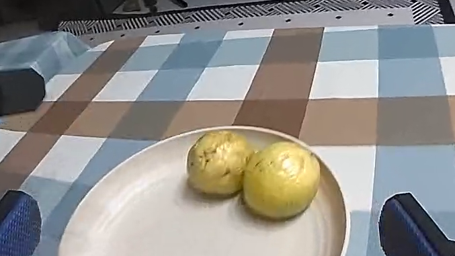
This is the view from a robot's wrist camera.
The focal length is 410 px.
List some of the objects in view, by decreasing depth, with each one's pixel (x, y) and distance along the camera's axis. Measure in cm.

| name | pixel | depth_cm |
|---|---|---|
| yellow round fruit | [216, 162] | 28.8 |
| yellow round fruit | [281, 179] | 24.9 |

